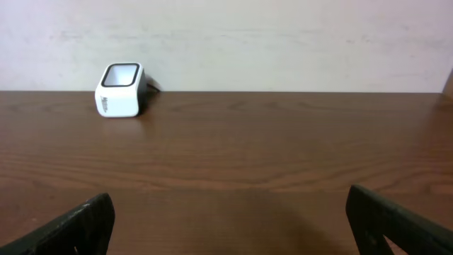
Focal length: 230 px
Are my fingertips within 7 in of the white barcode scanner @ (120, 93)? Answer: no
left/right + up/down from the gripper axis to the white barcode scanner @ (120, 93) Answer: 8.4 in to the left and 2.4 in down
